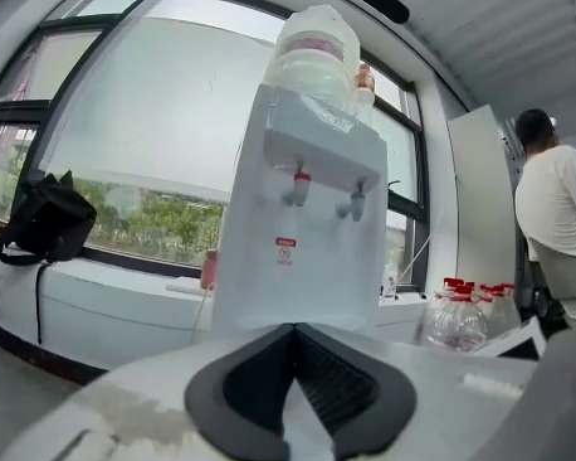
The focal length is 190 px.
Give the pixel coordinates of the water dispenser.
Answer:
(302,238)

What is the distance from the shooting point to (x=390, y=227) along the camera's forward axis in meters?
1.355

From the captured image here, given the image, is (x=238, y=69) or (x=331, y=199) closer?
(x=331, y=199)

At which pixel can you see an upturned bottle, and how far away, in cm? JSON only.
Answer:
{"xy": [313, 56], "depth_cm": 36.1}

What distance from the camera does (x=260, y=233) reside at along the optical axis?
0.934ft

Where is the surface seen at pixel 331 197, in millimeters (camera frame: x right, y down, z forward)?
(79, -61, 336)

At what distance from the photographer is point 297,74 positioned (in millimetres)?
352

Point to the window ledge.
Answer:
(107, 285)

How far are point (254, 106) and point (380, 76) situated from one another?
2.026m

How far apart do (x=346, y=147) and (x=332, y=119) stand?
5.9 centimetres

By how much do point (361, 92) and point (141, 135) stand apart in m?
0.980

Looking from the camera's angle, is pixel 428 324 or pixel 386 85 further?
pixel 386 85

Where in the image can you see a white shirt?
(566, 202)

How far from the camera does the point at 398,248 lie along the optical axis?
1.382m

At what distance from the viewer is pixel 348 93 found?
38.4 cm

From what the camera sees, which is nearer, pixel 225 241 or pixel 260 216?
pixel 225 241

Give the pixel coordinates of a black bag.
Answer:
[48, 219]

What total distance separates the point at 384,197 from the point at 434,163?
5.085 ft

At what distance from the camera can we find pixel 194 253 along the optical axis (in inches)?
32.53

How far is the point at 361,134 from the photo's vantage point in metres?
0.332

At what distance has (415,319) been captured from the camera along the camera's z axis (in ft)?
2.876

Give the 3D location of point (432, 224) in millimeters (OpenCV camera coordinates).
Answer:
(1183, -39, 1339)
